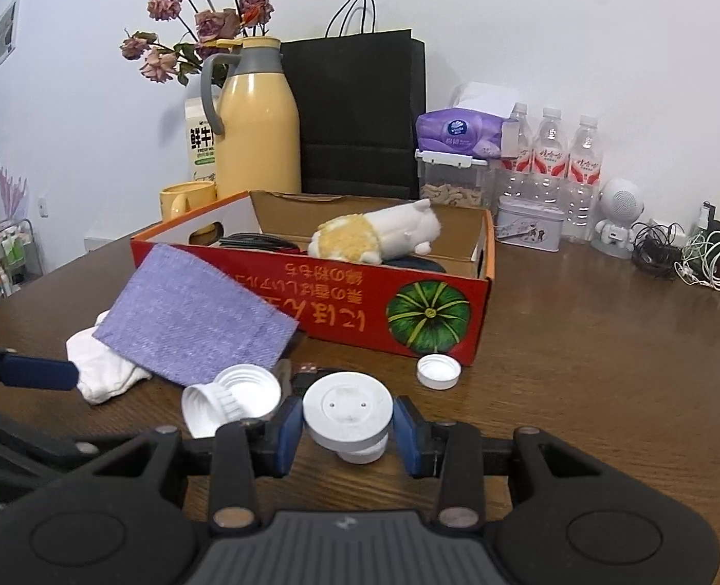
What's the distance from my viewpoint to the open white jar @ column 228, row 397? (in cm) 18.9 cm.
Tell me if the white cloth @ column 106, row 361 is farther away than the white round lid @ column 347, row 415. Yep.
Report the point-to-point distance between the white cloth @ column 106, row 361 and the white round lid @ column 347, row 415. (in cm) 22.2 cm.
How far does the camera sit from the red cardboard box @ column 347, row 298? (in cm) 27.6 cm.
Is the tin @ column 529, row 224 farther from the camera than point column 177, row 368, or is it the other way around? The tin @ column 529, row 224.
